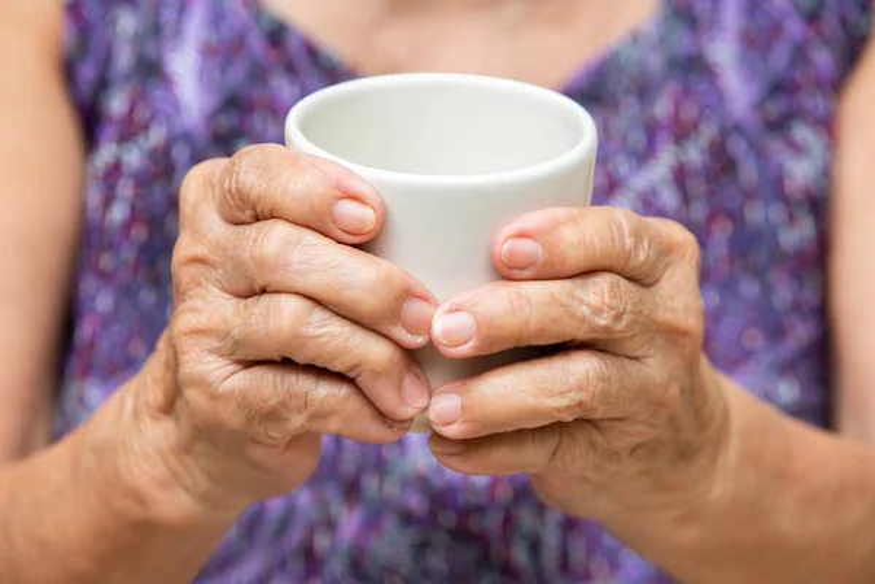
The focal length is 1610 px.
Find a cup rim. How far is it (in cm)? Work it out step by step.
Location: (444, 79)
Edges: (286, 117), (595, 137)
Size in the image = √((595 − 286)² + (137 − 117)²) = 310 px
True size ≈ 8.0 cm
Depth = focal length × true size / size in the image = 1610 × 8.0 / 310 = 41.5 cm
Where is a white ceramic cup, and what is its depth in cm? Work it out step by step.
Location: (449, 173)
Edges: (327, 88), (534, 354)
Size in the image = √((534 − 327)² + (354 − 88)²) = 337 px
True size ≈ 9.1 cm
Depth = focal length × true size / size in the image = 1610 × 9.1 / 337 = 43.5 cm
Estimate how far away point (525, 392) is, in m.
0.416
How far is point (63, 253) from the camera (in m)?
0.593
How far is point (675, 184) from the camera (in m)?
0.598
